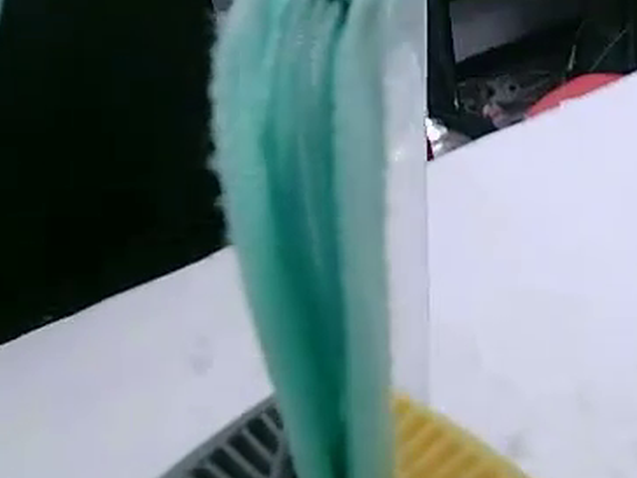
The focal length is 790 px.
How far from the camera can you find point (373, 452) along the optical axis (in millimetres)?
111

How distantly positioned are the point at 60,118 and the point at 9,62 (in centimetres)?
5.7

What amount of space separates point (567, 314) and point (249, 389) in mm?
168

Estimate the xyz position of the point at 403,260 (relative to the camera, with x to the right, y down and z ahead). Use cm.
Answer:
(5.0, 1.2, 46.5)

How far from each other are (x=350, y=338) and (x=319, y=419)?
13 millimetres

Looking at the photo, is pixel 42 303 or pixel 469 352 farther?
pixel 42 303

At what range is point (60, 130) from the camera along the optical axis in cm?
61.5

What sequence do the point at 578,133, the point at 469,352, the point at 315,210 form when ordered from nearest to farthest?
the point at 315,210 < the point at 469,352 < the point at 578,133

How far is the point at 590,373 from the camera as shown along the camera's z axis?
36.3 centimetres

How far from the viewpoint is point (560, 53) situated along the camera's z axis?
7.140 feet

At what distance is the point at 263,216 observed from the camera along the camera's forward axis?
0.10 m

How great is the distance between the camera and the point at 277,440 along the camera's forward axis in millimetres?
115

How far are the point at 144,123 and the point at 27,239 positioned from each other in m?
0.14

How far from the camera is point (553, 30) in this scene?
2189 mm

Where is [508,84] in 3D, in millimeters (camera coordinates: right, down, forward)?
(513, -417, 2108)

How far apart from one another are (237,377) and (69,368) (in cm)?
9.9

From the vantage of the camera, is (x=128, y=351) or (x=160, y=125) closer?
(x=128, y=351)

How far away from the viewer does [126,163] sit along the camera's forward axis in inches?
25.72

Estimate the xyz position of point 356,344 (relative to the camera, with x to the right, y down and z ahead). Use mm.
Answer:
(5, 14, 108)

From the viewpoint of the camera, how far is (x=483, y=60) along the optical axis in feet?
7.04

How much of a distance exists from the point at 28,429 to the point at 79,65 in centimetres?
28.4

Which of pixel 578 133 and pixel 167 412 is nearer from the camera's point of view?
pixel 167 412

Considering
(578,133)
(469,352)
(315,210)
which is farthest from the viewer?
(578,133)
